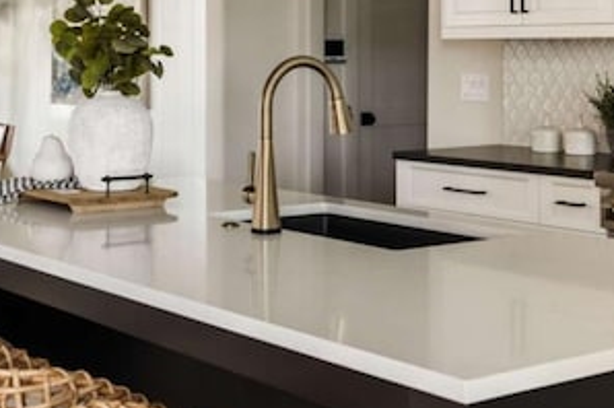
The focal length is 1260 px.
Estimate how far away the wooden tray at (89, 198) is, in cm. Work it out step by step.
Edge pixels: (21, 200), (178, 195)
True span ≈ 37.3 cm
Span in pixels = √((178 − 21)² + (200 − 195)²) = 157 px
Distance from the camera = focal length × true span / span in pixels = 1260 × 37.3 / 157 = 299.4 cm
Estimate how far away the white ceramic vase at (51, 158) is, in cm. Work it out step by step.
Edge pixels: (51, 134), (51, 182)
True span ≈ 12.2 cm
Span in pixels = 182 − 134 = 48 px
Distance from the camera = focal length × true span / span in pixels = 1260 × 12.2 / 48 = 320.2 cm
